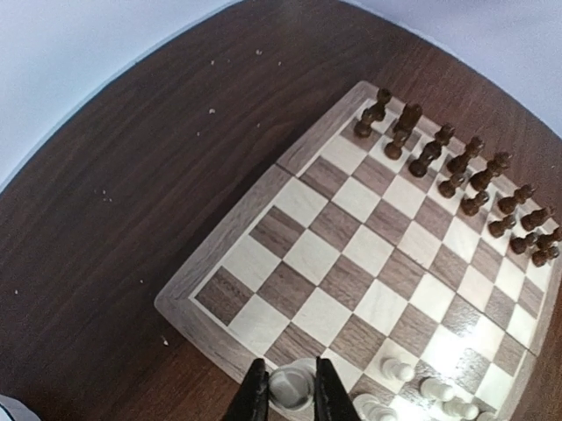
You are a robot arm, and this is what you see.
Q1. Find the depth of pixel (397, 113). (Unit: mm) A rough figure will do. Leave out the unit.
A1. 265

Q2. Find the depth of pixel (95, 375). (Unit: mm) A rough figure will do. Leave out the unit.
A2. 184

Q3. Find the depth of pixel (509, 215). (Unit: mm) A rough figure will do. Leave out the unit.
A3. 198

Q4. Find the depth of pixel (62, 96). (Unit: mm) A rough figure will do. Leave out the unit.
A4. 285

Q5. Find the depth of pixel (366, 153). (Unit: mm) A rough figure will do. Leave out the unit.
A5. 243

